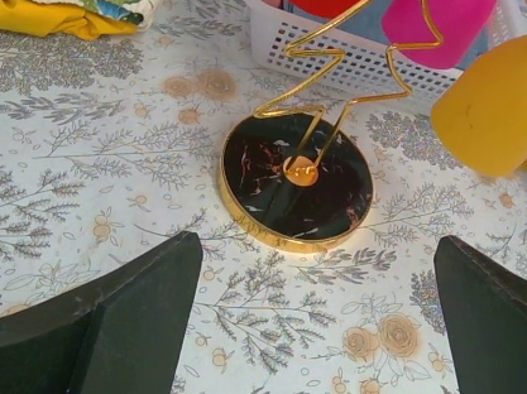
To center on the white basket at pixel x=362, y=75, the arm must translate right.
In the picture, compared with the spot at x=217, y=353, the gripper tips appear higher.
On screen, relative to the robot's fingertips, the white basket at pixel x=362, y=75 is higher.
